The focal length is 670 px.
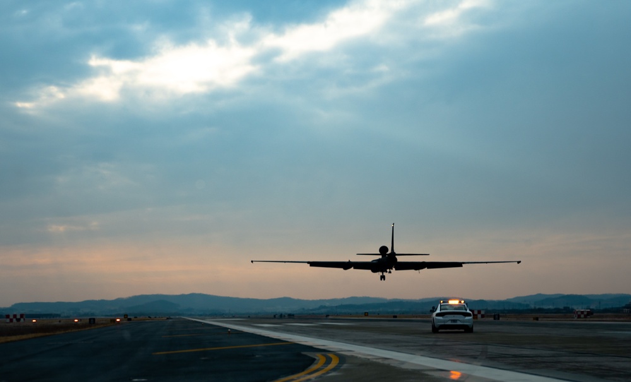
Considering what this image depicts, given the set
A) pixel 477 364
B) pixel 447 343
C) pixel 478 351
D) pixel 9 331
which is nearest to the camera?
pixel 477 364

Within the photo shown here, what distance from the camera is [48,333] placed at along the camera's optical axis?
49031mm

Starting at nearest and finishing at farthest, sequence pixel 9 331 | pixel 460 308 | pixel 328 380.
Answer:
pixel 328 380
pixel 460 308
pixel 9 331

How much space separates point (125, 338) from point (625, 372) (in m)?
28.0

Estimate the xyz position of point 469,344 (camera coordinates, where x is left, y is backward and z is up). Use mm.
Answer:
(-5556, -24281, -5544)

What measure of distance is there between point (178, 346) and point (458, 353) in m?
11.1

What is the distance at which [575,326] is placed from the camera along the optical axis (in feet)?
140

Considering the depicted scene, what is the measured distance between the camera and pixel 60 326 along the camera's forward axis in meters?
75.9

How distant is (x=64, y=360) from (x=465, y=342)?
47.1 ft

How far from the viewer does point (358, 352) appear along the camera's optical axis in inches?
814

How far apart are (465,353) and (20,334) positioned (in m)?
39.9

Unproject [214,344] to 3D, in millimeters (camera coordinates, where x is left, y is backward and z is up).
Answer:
(4018, -26641, -6083)

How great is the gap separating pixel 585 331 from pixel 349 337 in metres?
13.0

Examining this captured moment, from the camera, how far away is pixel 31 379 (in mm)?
14352

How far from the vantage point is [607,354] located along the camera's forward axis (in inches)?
728

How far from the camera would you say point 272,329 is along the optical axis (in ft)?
146

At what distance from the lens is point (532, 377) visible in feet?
42.4

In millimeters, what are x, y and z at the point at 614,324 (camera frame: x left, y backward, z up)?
(-21848, -49000, -9715)

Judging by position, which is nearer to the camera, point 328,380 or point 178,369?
point 328,380

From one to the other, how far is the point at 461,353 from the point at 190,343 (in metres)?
12.7

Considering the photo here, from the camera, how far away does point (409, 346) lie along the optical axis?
23.2 meters

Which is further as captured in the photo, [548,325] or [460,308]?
[548,325]

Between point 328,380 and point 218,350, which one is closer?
point 328,380
